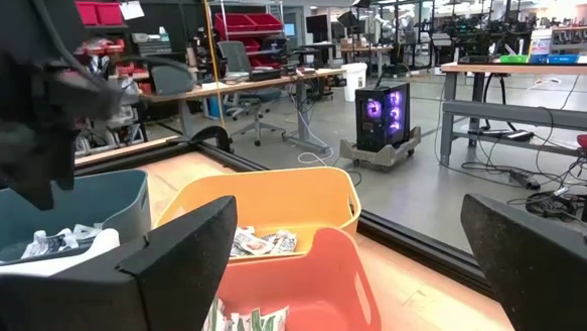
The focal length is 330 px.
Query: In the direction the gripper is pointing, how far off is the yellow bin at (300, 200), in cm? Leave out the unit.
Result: 29.6
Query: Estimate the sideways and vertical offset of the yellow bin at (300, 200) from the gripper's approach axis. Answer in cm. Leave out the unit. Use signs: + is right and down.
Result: (-3.1, 16.3)
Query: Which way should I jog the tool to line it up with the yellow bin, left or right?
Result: left
